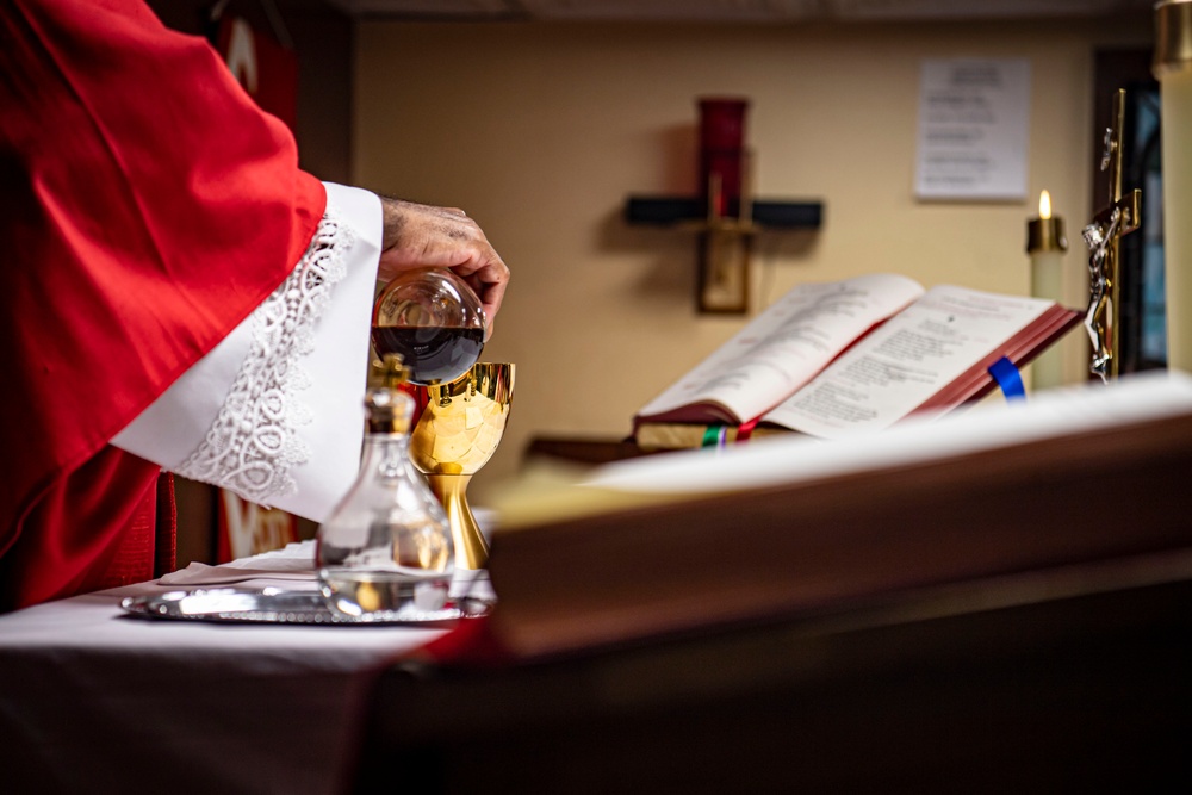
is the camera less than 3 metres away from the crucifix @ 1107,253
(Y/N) Y
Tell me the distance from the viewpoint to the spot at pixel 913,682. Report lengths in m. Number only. 0.830
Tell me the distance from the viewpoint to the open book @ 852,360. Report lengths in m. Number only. 1.827
